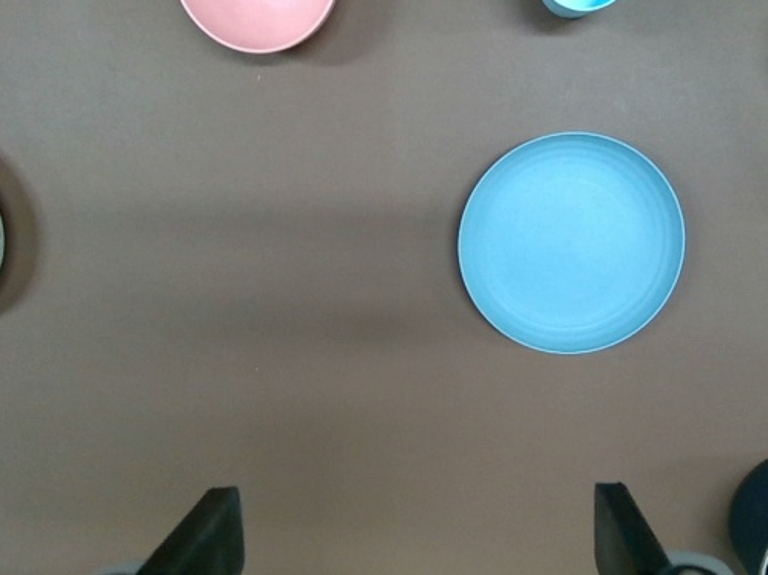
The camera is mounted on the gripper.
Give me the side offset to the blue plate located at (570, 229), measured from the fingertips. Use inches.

For the blue plate located at (570, 229): 4.6 inches to the right.

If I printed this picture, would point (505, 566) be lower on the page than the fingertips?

Yes.

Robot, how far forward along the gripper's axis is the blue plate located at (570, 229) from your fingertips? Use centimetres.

Roughly 39.4 centimetres ahead of the tips.

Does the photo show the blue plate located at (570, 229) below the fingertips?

No.

